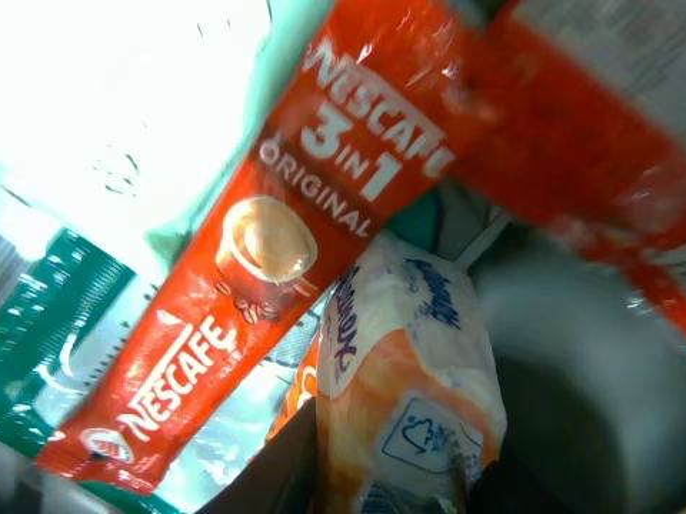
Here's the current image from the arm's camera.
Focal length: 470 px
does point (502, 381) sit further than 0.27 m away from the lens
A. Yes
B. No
B. No
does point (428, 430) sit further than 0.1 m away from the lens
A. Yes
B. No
B. No
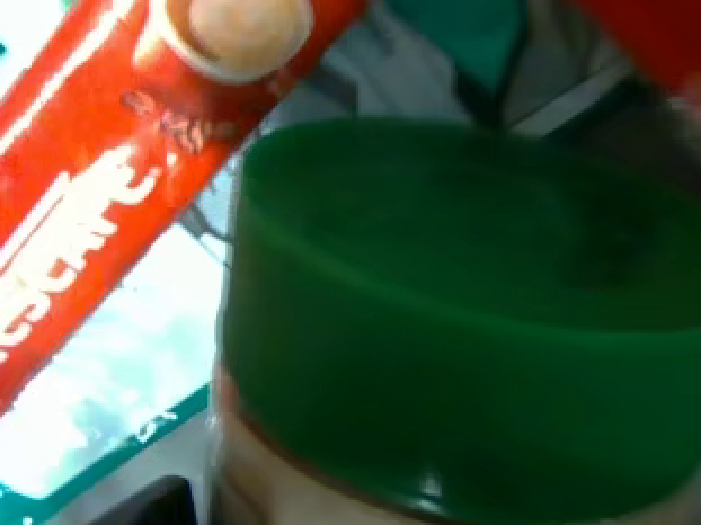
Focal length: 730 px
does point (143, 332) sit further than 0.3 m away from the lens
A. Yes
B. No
B. No
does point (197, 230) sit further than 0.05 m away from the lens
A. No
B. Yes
B. Yes
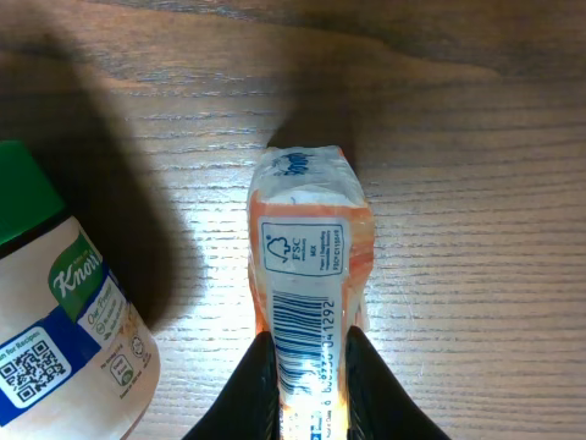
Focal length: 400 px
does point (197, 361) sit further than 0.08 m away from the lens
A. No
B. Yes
B. Yes
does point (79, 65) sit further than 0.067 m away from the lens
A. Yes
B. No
A. Yes
